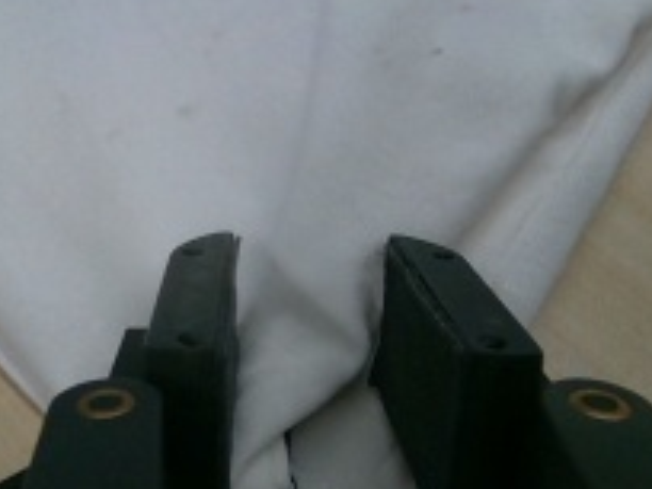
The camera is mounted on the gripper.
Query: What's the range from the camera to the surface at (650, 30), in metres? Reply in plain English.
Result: Looking through the camera, the surface at (650, 30) is about 0.137 metres away.
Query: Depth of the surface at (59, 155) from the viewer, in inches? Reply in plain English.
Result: The estimated depth of the surface at (59, 155) from the camera is 4.7 inches.
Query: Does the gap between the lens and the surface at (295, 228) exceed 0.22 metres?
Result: Nope.
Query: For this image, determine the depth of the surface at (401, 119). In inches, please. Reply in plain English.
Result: The camera is separated from the surface at (401, 119) by 4.8 inches.
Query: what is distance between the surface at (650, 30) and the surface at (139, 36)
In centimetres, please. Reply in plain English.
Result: Going straight from the surface at (650, 30) to the surface at (139, 36) covers 9.8 centimetres.
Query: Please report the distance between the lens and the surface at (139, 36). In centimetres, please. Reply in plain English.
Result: The surface at (139, 36) has a depth from the camera of 13.8 centimetres.
